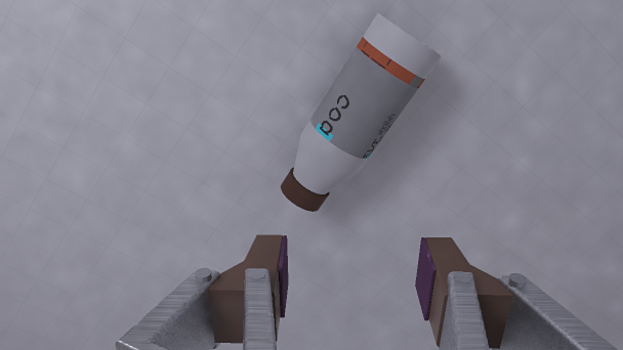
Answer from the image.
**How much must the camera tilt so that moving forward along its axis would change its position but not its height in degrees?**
62

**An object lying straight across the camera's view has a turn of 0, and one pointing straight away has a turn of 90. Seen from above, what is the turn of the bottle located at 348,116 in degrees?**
59

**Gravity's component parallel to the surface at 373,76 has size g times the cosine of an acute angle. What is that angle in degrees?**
61

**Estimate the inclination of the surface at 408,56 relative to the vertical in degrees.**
87

